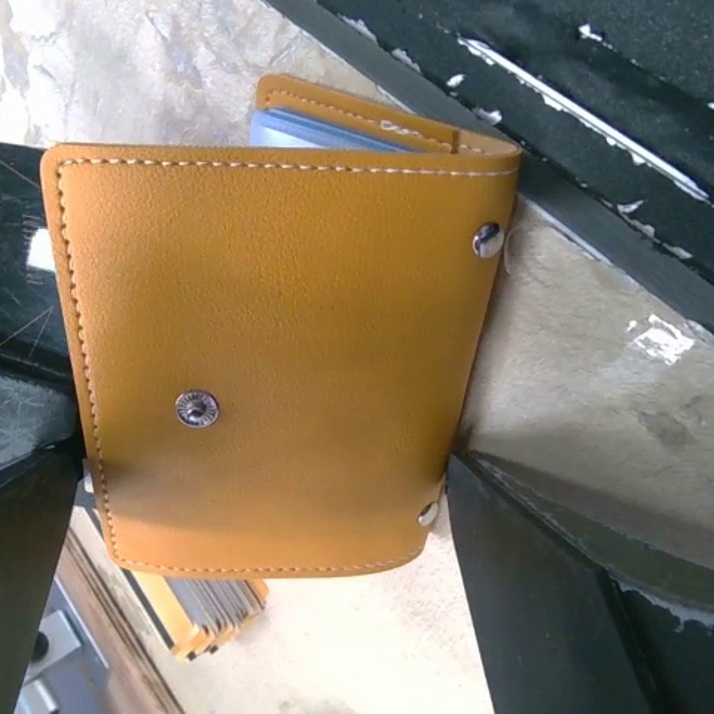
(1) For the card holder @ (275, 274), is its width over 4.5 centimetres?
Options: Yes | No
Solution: Yes
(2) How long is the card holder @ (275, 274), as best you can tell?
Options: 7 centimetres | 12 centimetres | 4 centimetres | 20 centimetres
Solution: 12 centimetres
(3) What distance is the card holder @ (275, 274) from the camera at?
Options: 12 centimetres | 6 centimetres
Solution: 12 centimetres
